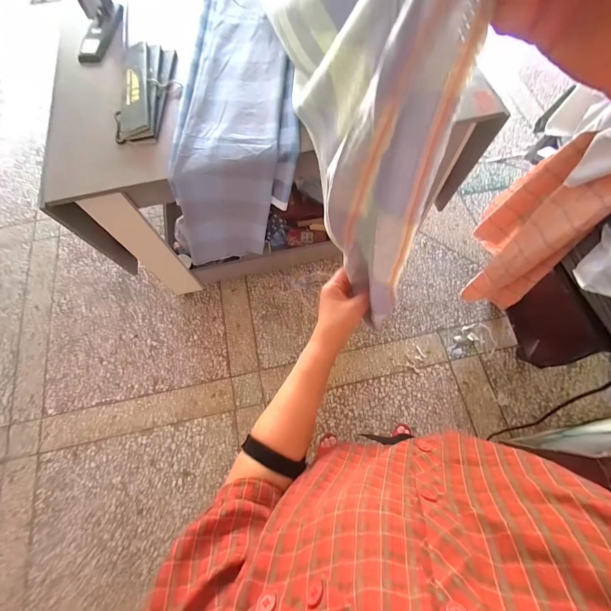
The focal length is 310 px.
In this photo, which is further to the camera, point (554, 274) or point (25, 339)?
point (25, 339)

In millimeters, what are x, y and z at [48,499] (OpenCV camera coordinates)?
(-1066, 803, 1269)

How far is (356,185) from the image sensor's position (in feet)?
0.785

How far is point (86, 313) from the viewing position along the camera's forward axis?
155.5cm

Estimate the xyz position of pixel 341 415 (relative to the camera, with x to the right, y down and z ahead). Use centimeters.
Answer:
(15.8, 48.0, 133.6)

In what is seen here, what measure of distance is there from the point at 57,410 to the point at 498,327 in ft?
6.787

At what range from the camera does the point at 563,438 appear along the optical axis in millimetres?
1141

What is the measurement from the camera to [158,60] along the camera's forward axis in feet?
3.093

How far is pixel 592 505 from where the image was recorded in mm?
203

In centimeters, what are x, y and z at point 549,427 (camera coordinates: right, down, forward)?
(104.7, 52.2, 131.2)

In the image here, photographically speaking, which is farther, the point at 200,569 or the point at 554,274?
the point at 554,274

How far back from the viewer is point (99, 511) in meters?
1.245

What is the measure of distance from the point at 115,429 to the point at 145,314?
21.15 inches

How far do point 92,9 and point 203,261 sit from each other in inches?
34.24

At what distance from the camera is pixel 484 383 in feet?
4.508

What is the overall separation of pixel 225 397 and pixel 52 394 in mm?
798

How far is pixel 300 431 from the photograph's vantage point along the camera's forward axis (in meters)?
0.395

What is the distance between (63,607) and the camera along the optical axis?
115.7 cm

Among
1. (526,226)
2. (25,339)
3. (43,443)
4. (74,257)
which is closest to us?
(526,226)

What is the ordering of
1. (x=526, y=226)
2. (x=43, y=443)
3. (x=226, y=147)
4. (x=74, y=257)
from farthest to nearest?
(x=74, y=257) → (x=43, y=443) → (x=526, y=226) → (x=226, y=147)

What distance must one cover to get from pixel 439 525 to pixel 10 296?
2.313 m

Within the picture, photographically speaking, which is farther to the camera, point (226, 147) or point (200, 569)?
point (226, 147)

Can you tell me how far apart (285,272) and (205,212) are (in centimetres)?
67.9
